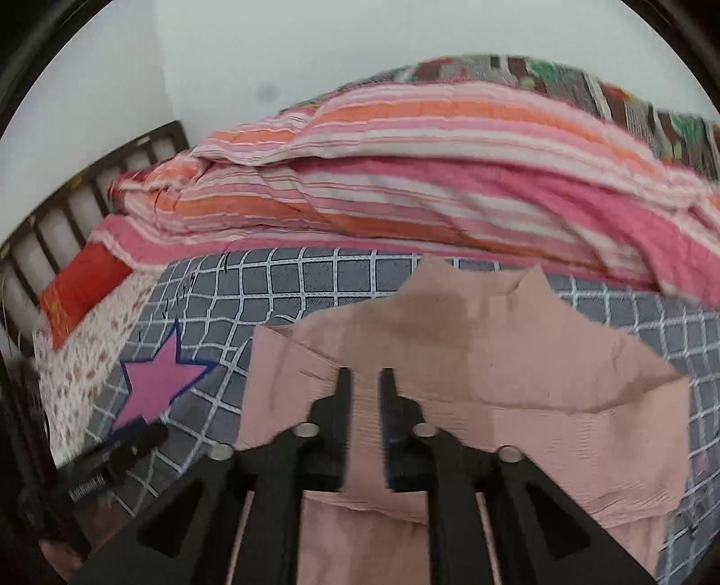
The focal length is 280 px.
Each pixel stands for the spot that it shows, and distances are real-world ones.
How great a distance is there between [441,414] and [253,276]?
0.852 feet

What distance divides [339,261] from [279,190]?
6.22 inches

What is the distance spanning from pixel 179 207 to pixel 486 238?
0.569m

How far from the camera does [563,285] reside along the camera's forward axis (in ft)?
0.741

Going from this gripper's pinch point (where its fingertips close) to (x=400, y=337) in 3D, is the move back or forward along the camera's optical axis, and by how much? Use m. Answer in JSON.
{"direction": "forward", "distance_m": 0.115}

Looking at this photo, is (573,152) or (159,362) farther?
(159,362)

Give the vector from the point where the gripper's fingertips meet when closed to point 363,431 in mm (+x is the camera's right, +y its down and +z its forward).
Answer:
(-2, 53, 56)

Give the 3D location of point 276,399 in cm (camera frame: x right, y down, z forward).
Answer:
(-7.3, 7.6, 21.2)

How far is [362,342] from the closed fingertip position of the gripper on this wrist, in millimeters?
116

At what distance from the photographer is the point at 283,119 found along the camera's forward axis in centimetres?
37.1

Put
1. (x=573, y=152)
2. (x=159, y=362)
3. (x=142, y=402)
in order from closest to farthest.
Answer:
(x=573, y=152) < (x=142, y=402) < (x=159, y=362)

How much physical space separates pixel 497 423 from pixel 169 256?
620 mm

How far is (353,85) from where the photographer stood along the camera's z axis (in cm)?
33.8

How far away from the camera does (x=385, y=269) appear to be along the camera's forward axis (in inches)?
11.01

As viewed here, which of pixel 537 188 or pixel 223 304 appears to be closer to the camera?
pixel 537 188

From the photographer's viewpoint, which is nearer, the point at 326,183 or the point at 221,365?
the point at 221,365

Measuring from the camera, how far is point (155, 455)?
0.176 m

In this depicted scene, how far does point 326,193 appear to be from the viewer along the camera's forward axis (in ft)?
1.066

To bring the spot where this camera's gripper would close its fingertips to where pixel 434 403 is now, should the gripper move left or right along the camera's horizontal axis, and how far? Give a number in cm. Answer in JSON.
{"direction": "right", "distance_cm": 5.1}

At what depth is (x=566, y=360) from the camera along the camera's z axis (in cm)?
19.0

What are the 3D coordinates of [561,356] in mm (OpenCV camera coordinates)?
(168, 42, 193)

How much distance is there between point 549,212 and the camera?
0.746 ft

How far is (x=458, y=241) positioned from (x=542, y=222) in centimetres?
10.0

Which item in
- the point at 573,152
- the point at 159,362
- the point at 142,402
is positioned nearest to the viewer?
the point at 573,152

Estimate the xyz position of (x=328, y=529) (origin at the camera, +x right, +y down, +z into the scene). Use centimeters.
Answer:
(-2.3, 13.9, 13.2)

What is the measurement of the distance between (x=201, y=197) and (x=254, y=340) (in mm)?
361

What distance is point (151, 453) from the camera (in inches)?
6.93
